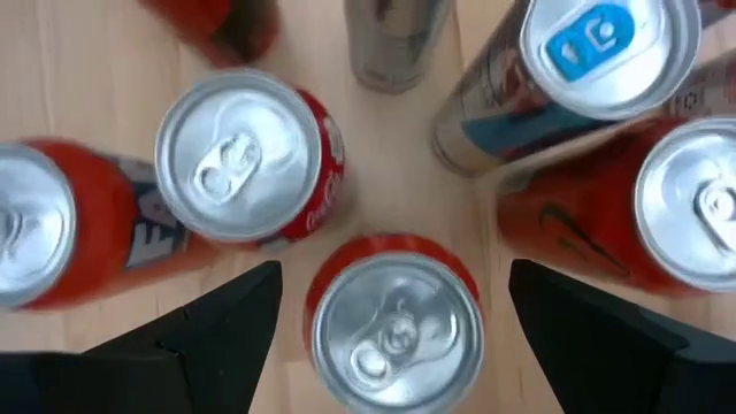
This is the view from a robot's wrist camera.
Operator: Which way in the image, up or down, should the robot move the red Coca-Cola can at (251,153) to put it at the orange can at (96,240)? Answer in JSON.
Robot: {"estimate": "down"}
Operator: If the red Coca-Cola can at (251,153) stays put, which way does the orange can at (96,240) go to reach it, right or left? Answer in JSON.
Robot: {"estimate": "right"}
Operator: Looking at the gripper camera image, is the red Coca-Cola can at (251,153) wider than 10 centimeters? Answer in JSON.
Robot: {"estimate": false}
